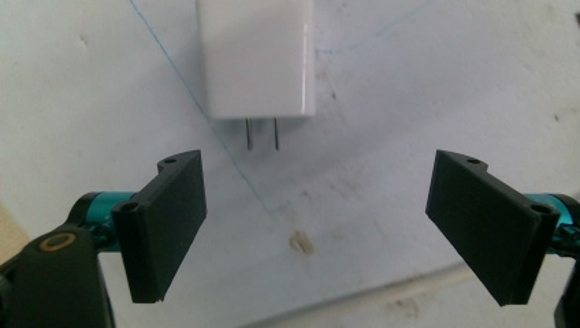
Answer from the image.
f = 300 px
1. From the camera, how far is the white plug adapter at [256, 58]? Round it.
11 centimetres
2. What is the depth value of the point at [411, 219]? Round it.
16 centimetres
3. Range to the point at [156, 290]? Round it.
7 centimetres
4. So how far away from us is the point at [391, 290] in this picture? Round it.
16 centimetres
